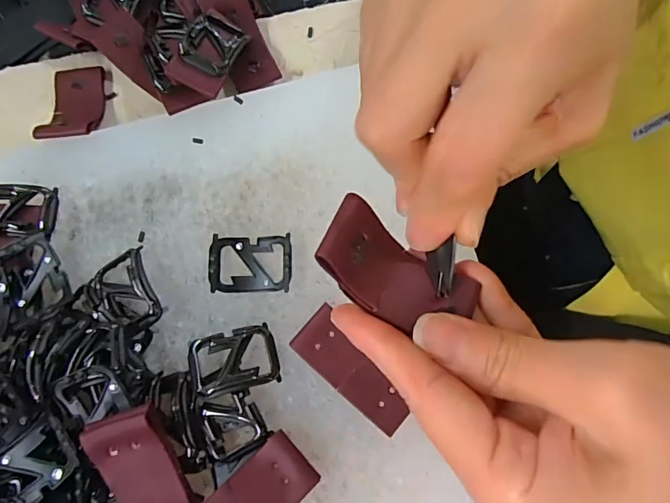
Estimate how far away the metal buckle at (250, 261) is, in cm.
21.9
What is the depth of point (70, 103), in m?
0.240
